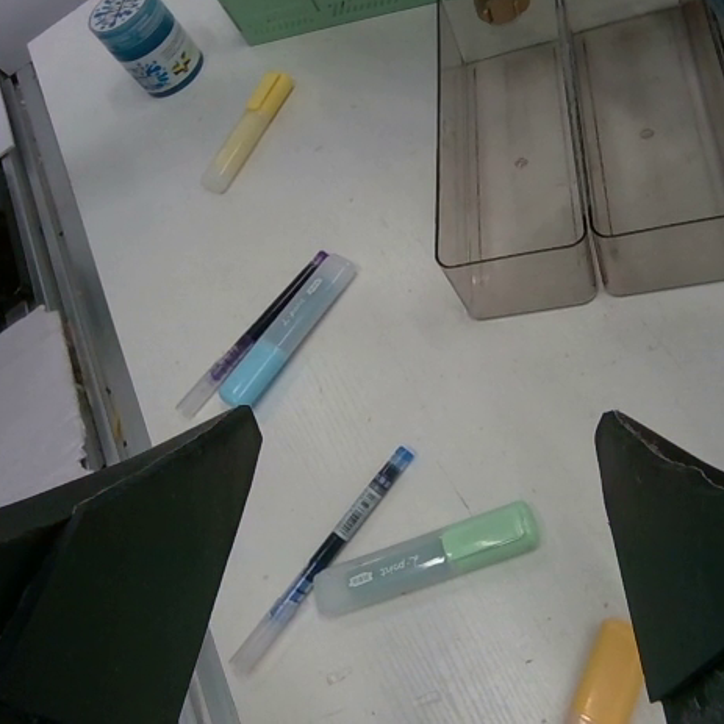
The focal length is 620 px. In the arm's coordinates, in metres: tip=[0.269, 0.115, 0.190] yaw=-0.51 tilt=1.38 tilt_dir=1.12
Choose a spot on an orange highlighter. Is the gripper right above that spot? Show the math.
Orange highlighter: pixel (609, 677)
Where the gripper would land: (538, 553)
Error right in the image ≈ 0.029 m
Error up in the image ≈ -0.054 m
Image right, in the arm's axes = (cos(yaw), sin(yaw)) = (cos(-0.51), sin(-0.51)) = (0.873, -0.488)
Image up, in the arm's axes = (-sin(yaw), cos(yaw)) = (0.488, 0.873)
Move = error right · image right + error up · image up = 0.029 · (0.873, -0.488) + (-0.054) · (0.488, 0.873) = (-0.001, -0.061) m
Target = tip + move = (0.269, 0.115) + (-0.001, -0.061) = (0.268, 0.054) m
Length of the move = √((-0.001)² + (-0.061)²) = 0.061 m
Lined up (within 0.02 m)? 0.061 ≥ 0.02, so no
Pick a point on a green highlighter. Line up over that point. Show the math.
Green highlighter: pixel (429, 557)
Where the gripper would land: (538, 553)
Error right in the image ≈ -0.053 m
Error up in the image ≈ -0.002 m
Image right, in the arm's axes = (cos(yaw), sin(yaw)) = (cos(-0.51), sin(-0.51)) = (0.873, -0.488)
Image up, in the arm's axes = (-sin(yaw), cos(yaw)) = (0.488, 0.873)
Move = error right · image right + error up · image up = -0.053 · (0.873, -0.488) + (-0.002) · (0.488, 0.873) = (-0.047, 0.024) m
Target = tip + move = (0.269, 0.115) + (-0.047, 0.024) = (0.222, 0.139) m
Length of the move = √((-0.047)² + 0.024²) = 0.053 m
Lined up to begin with (within 0.02 m)? 0.053 ≥ 0.02, so no
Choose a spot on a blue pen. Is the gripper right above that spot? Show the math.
Blue pen: pixel (327, 552)
Where the gripper would land: (538, 553)
Error right in the image ≈ -0.113 m
Error up in the image ≈ 0.005 m
Image right, in the arm's axes = (cos(yaw), sin(yaw)) = (cos(-0.51), sin(-0.51)) = (0.873, -0.488)
Image up, in the arm's axes = (-sin(yaw), cos(yaw)) = (0.488, 0.873)
Move = error right · image right + error up · image up = -0.113 · (0.873, -0.488) + 0.005 · (0.488, 0.873) = (-0.096, 0.060) m
Target = tip + move = (0.269, 0.115) + (-0.096, 0.060) = (0.173, 0.175) m
Length of the move = √((-0.096)² + 0.060²) = 0.113 m
Lined up (within 0.02 m)? 0.113 ≥ 0.02, so no
